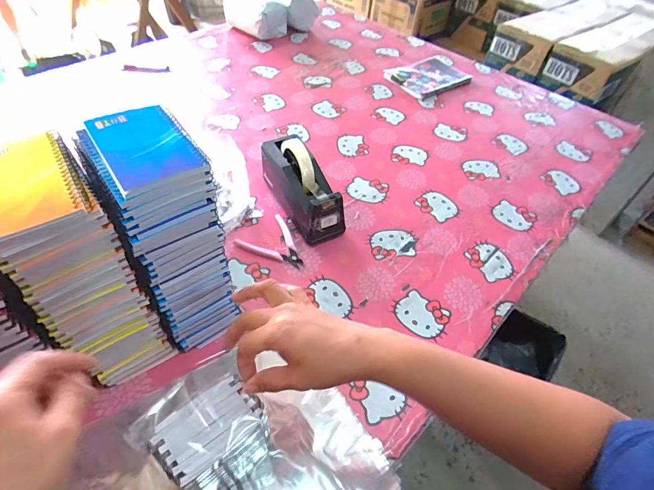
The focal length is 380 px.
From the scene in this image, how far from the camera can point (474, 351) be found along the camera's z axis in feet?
1.861

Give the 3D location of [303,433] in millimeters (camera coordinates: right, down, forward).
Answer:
(-30, 235, 475)

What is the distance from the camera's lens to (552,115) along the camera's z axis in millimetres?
1025

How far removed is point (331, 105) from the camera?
986 mm

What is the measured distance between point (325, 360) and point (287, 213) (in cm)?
44.3

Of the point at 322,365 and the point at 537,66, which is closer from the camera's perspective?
the point at 322,365

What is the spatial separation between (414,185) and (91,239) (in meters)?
0.620

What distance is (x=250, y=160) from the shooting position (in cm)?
81.3

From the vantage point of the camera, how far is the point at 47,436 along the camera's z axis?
0.226 meters

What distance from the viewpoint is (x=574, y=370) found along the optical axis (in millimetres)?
1532

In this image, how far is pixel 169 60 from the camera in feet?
3.586

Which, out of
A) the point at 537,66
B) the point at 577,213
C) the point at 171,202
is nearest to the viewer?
the point at 171,202

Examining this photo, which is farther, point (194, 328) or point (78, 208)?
point (194, 328)

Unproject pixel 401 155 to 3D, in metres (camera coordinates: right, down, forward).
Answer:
(0.169, -0.202, 0.865)

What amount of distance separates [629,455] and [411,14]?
2.382 metres

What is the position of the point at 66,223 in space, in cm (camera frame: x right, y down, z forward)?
(-22.2, -1.8, 32.5)

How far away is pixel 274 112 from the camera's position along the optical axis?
37.34 inches

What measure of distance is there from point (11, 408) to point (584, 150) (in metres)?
1.111

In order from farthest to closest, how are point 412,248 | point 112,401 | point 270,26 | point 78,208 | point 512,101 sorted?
point 270,26 → point 512,101 → point 412,248 → point 112,401 → point 78,208

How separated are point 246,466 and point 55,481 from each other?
0.263 meters

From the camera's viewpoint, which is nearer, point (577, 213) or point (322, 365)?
point (322, 365)

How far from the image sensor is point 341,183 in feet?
2.594

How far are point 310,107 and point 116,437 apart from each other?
80.5 centimetres
